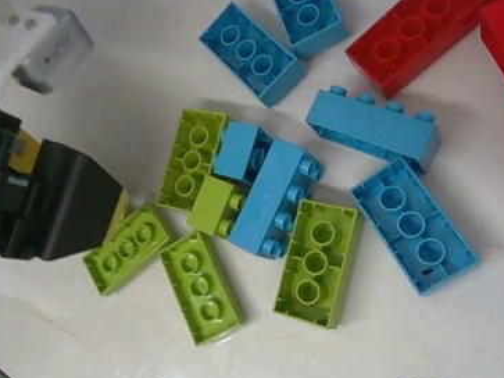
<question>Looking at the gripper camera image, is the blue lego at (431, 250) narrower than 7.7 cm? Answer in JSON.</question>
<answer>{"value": true}</answer>
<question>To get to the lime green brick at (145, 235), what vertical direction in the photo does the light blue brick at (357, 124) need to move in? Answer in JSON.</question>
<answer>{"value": "down"}</answer>
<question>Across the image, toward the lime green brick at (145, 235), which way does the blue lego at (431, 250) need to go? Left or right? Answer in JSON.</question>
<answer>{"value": "left"}</answer>
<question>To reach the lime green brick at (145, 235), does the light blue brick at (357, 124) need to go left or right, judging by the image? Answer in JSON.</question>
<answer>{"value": "left"}</answer>
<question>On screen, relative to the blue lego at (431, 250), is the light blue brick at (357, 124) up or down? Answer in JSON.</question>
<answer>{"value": "up"}</answer>
